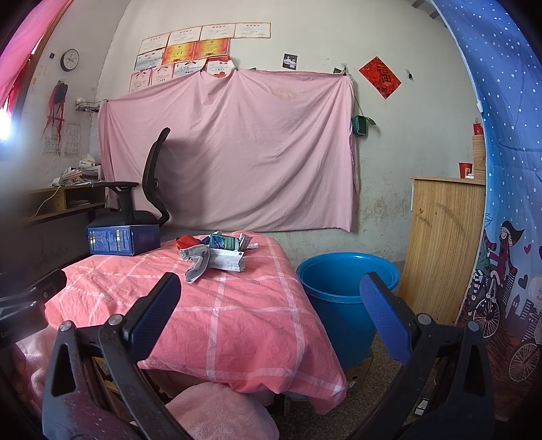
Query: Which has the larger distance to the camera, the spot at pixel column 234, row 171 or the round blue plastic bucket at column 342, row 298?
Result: Looks like the spot at pixel column 234, row 171.
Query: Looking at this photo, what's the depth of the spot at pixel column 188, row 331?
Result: About 210 millimeters from the camera.
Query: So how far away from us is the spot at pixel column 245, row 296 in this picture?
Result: I'd estimate 291 millimeters.
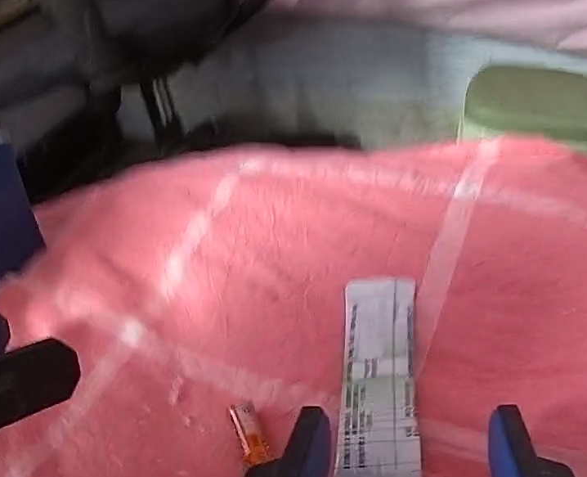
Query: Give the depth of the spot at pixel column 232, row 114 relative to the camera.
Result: About 1292 millimeters from the camera.
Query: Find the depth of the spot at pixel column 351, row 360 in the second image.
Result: 147 millimeters, roughly.
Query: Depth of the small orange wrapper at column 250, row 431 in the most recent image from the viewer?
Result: Maybe 138 millimeters.
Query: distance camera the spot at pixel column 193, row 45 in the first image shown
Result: About 1143 millimeters.
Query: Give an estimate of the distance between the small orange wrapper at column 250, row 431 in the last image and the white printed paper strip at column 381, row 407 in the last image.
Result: About 39 millimeters apart.
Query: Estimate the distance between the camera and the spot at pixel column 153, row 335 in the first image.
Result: It's 69 millimeters away.
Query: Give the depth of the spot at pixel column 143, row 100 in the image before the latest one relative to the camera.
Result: I'd estimate 1146 millimeters.
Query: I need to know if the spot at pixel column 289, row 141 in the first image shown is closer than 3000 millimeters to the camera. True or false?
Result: True
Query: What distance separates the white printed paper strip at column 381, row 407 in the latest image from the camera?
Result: The white printed paper strip at column 381, row 407 in the latest image sits about 130 millimeters away.
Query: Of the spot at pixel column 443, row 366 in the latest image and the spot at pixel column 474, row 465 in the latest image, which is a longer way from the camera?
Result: The spot at pixel column 443, row 366 in the latest image is farther.
